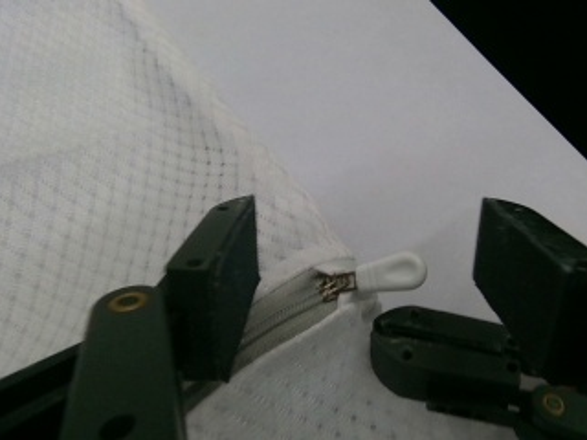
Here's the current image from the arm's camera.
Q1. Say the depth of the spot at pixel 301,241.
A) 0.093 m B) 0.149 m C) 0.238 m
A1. B

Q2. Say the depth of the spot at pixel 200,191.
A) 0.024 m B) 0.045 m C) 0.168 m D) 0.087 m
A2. C

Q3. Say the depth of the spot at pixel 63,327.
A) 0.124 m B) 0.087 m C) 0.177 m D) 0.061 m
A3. A

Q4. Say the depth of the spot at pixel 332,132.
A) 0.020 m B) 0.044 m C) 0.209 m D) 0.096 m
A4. C

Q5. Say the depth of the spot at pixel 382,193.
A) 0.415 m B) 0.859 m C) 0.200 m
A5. C

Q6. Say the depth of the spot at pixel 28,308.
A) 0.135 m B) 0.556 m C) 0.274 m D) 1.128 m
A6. A

